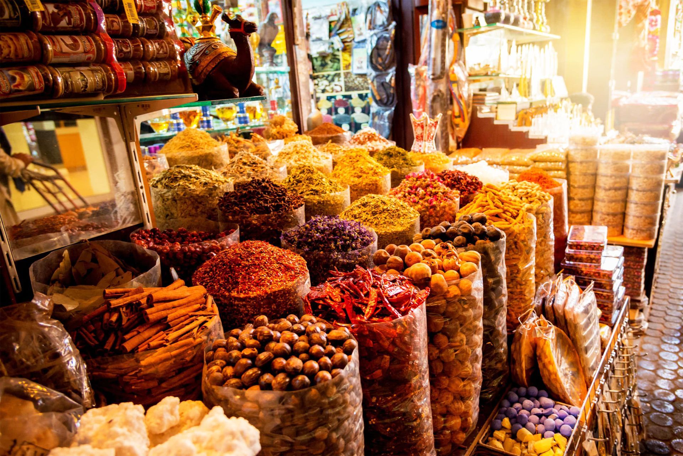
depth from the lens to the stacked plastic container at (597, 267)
It's about 5.8 feet away.
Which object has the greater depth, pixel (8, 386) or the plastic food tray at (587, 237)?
The plastic food tray at (587, 237), I'd say.
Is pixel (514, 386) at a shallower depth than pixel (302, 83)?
Yep
